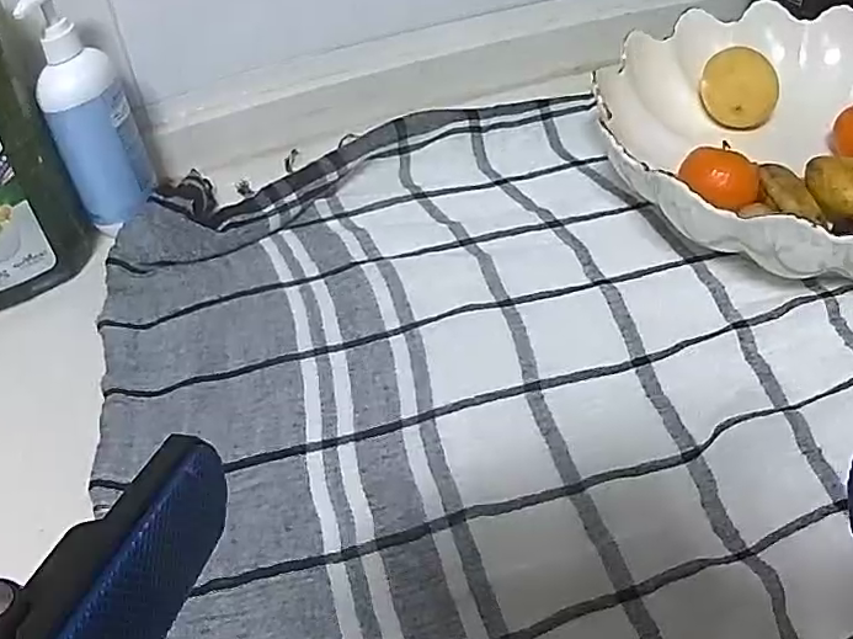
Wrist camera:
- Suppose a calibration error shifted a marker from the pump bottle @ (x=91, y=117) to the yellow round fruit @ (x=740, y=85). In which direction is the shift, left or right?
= right
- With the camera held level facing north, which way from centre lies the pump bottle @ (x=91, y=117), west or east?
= west
